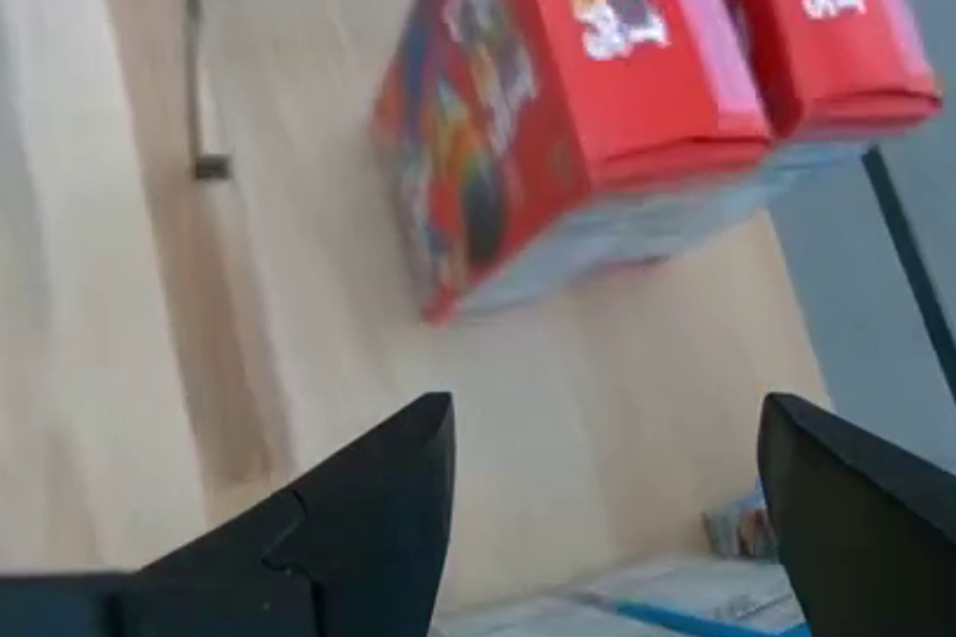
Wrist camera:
The lateral offset of the red box at pixel (x=570, y=127) from the gripper fingertips is 5 millimeters left.
The remaining forward travel before the fingers are even with the red box at pixel (x=570, y=127) is 41 millimeters.
In the end effector frame, the vertical misalignment between the approach axis and the red box at pixel (x=570, y=127) is 37 millimeters up.
